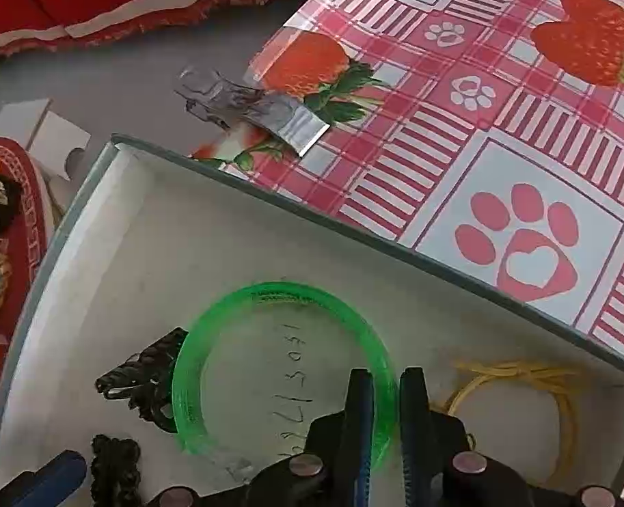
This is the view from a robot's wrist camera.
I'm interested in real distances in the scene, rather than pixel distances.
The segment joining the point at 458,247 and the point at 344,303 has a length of two inches.
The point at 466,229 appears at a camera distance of six inches.
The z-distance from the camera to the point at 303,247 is six inches.
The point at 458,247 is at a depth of six inches.
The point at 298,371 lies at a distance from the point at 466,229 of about three inches.
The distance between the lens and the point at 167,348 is six inches.
